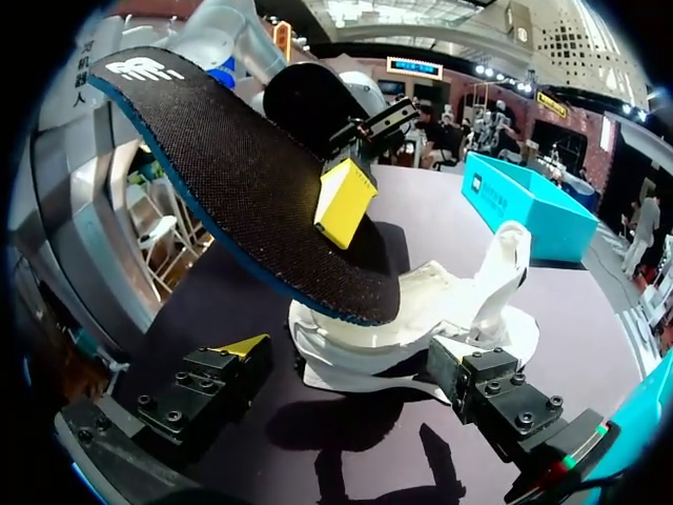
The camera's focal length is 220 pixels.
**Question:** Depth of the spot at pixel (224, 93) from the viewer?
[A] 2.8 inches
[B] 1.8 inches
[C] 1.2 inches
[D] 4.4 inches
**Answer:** [A] 2.8 inches

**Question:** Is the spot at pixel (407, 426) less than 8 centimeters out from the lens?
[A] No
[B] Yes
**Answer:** [A] No

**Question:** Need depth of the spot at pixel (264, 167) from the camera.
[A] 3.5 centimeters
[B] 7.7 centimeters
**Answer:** [B] 7.7 centimeters

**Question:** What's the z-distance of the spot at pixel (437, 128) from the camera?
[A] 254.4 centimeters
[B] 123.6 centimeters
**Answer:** [A] 254.4 centimeters

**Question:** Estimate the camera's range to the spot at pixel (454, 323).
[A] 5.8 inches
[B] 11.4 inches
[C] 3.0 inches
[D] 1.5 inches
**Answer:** [A] 5.8 inches

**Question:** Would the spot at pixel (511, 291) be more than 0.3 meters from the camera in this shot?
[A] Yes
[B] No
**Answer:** [B] No

